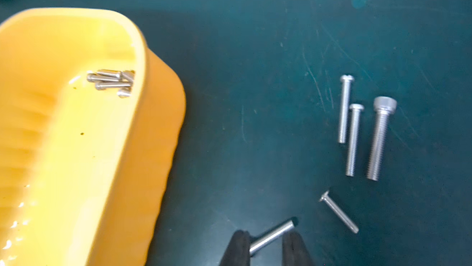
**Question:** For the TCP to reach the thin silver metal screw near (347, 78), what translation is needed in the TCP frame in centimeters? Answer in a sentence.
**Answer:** Travel 6.3 cm right, 3.1 cm up and 9.8 cm forward.

